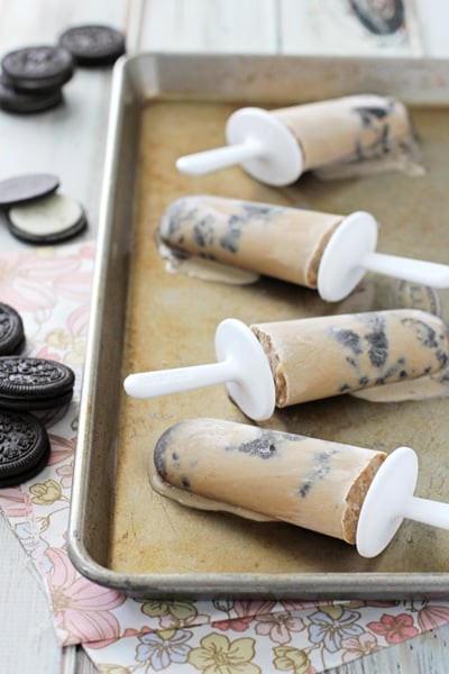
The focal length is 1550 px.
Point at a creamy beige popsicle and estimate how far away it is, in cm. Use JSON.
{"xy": [266, 474], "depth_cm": 67.0}
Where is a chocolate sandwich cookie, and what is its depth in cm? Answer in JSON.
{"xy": [47, 219], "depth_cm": 89.1}
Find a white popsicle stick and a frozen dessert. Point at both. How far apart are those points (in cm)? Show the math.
White popsicle stick: pixel (226, 371), depth ≈ 71.9 cm
Frozen dessert: pixel (311, 138), depth ≈ 88.3 cm
Difference in the image plane ≈ 13.8 cm
Depth difference = 88.3 − 71.9 = 16.4 cm
Total distance = √(difference in the image plane² + depth difference²) = √(13.8² + 16.4²) = 21.4 cm
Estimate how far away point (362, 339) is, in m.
0.743
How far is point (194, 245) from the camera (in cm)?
83.8
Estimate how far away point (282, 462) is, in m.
0.672
